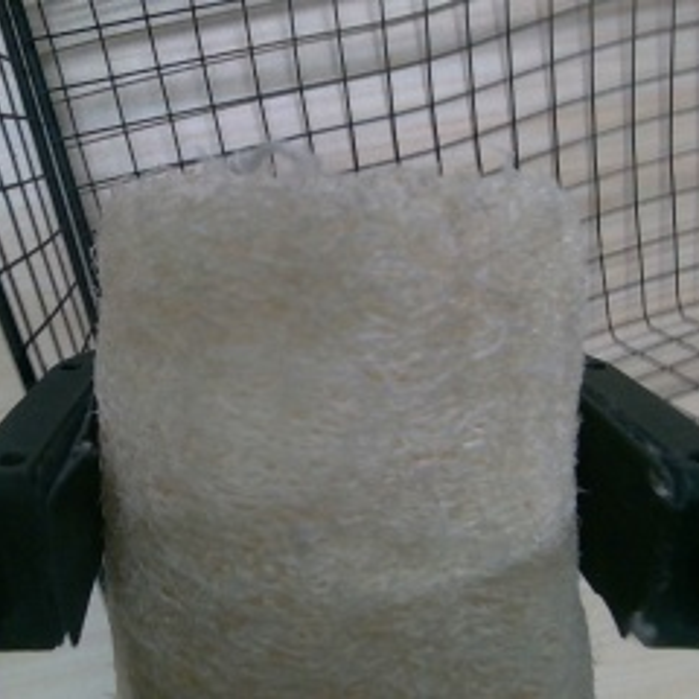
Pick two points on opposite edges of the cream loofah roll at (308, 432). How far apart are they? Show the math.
Actual span ≈ 5.3 cm
Endpoints: (104, 436), (575, 429)
Span in the image = √((575 - 104)² + (436 - 429)²) = 471 px
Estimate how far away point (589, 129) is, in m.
0.20
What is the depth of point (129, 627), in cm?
7.4
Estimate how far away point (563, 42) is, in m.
0.19
